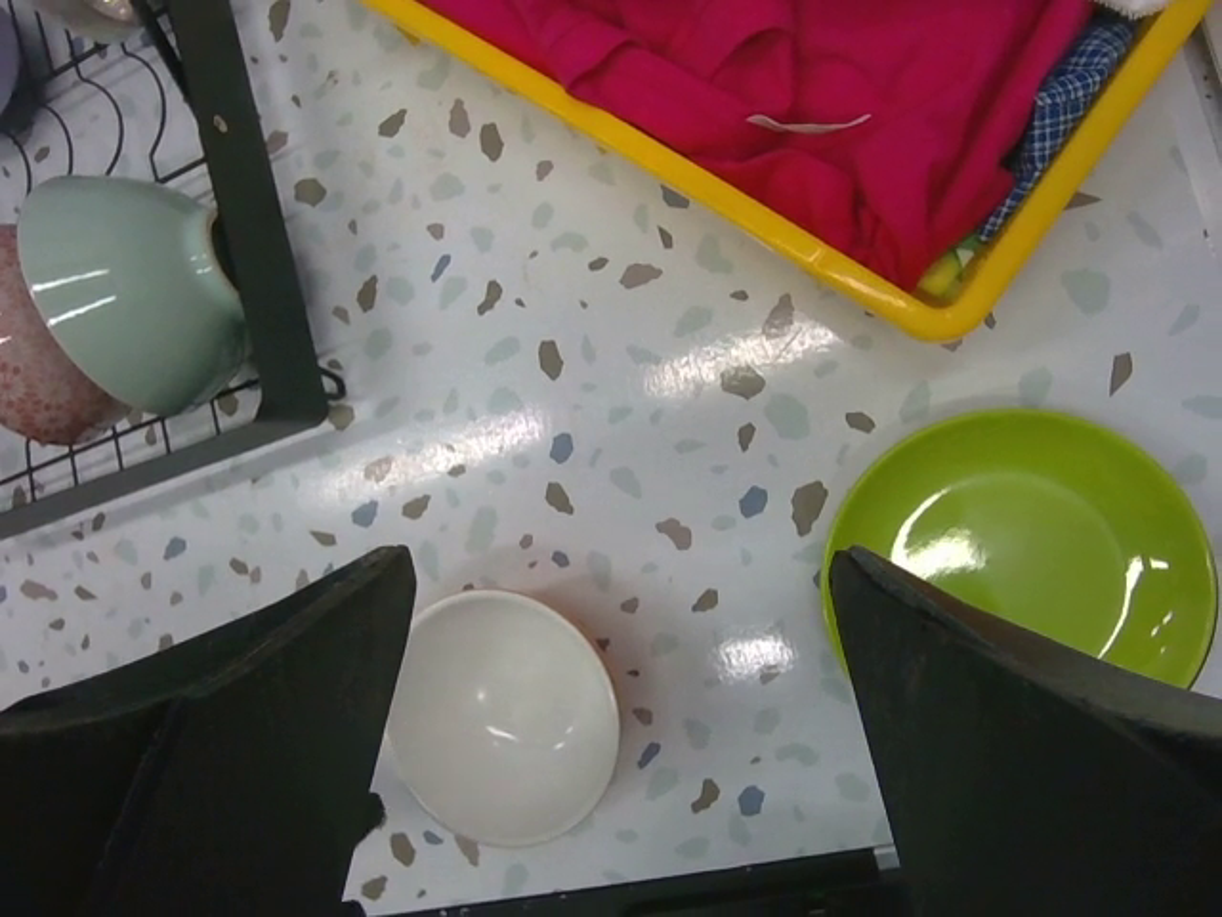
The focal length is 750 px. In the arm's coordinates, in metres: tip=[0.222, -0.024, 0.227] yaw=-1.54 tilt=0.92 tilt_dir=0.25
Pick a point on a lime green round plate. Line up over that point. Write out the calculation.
Lime green round plate: pixel (1022, 545)
Where the gripper would land: (751, 512)
Error right in the picture ≈ 0.118 m
Error up in the picture ≈ -0.013 m
Picture right, in the arm's axes = (cos(yaw), sin(yaw)) = (cos(-1.54), sin(-1.54)) = (0.031, -1.000)
Picture up, in the arm's axes = (-sin(yaw), cos(yaw)) = (1.000, 0.031)
Move = error right × picture right + error up × picture up = 0.118 × (0.031, -1.000) + (-0.013) × (1.000, 0.031) = (-0.009, -0.118) m
Target = tip + move = (0.222, -0.024) + (-0.009, -0.118) = (0.213, -0.142) m
Length of the move = √((-0.009)² + (-0.118)²) = 0.118 m
Lined up to begin with (within 0.02 m)? 0.118 ≥ 0.02, so no
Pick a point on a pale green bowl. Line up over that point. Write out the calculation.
Pale green bowl: pixel (125, 287)
Where the gripper would land: (751, 512)
Error right in the picture ≈ -0.258 m
Error up in the picture ≈ 0.100 m
Picture right, in the arm's axes = (cos(yaw), sin(yaw)) = (cos(-1.54), sin(-1.54)) = (0.031, -1.000)
Picture up, in the arm's axes = (-sin(yaw), cos(yaw)) = (1.000, 0.031)
Move = error right × picture right + error up × picture up = -0.258 × (0.031, -1.000) + 0.100 × (1.000, 0.031) = (0.092, 0.261) m
Target = tip + move = (0.222, -0.024) + (0.092, 0.261) = (0.314, 0.237) m
Length of the move = √(0.092² + 0.261²) = 0.277 m
Lined up to begin with (within 0.02 m)? 0.277 ≥ 0.02, so no
